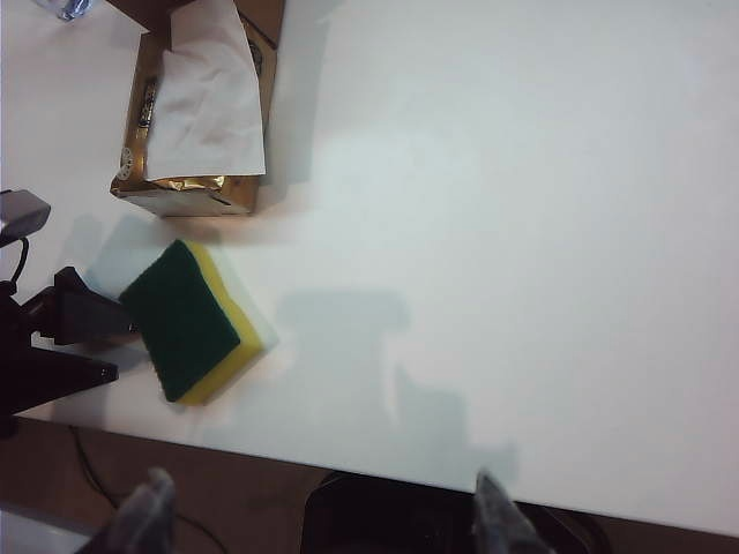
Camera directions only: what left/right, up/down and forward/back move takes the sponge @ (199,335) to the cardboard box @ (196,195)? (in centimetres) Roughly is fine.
Left by 0 centimeters / up by 10 centimeters / forward by 1 centimeter
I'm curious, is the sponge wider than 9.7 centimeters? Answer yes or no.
No
